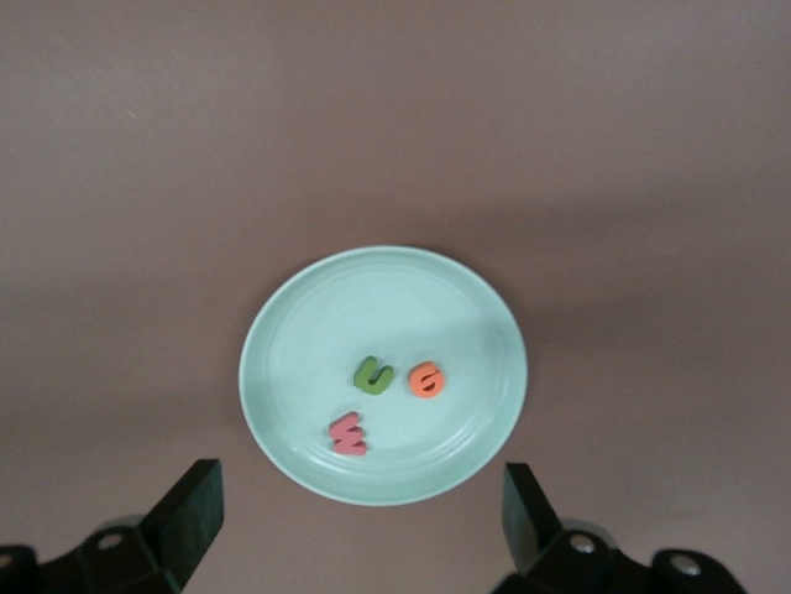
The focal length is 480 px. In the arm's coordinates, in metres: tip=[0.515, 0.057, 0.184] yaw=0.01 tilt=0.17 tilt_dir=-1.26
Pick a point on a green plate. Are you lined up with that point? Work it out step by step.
Green plate: at (287, 324)
Where the gripper would land: (367, 315)
Gap right in the picture ~ -0.055 m
Gap up in the picture ~ -0.003 m
Picture right, in the arm's axes = (cos(yaw), sin(yaw)) = (cos(0.01), sin(0.01)) = (1.000, 0.010)
Picture up, in the arm's axes = (-sin(yaw), cos(yaw)) = (-0.010, 1.000)
Move = gap right * picture right + gap up * picture up = -0.055 * (1.000, 0.010) + (-0.003) * (-0.010, 1.000) = (-0.055, -0.004) m
New position = tip + move = (0.515, 0.057) + (-0.055, -0.004) = (0.460, 0.053) m
Distance to move = sqrt((-0.055)**2 + (-0.004)**2) = 0.055 m
Lined up (within 0.02 m)? 0.055 >= 0.02, so no
